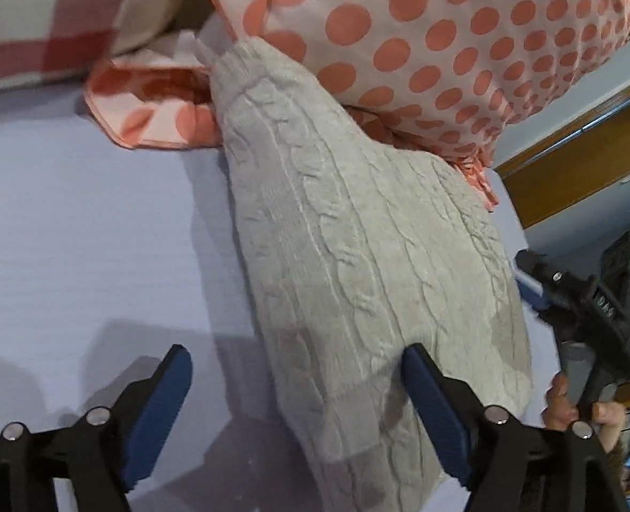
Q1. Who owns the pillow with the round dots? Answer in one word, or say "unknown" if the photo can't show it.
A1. Unknown

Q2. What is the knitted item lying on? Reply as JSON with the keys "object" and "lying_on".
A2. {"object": "knitted item", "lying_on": "bed sheet"}

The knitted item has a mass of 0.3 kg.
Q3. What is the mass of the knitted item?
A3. 0.3 kg

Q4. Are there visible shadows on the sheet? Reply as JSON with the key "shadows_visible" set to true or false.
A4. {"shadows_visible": true}

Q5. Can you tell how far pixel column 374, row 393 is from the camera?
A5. It's 11.4 centimetres away.

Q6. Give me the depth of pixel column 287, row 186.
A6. 14.1 centimetres from the camera.

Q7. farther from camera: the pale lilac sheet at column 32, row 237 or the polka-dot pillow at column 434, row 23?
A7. The polka-dot pillow is more distant.

